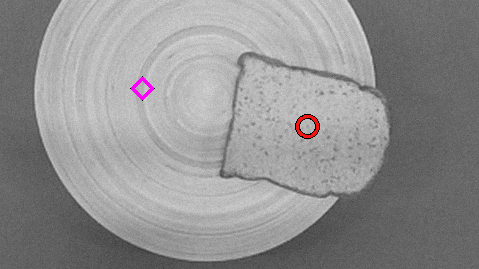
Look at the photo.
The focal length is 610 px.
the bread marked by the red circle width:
14.0 cm.
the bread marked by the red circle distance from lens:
53.7 cm.
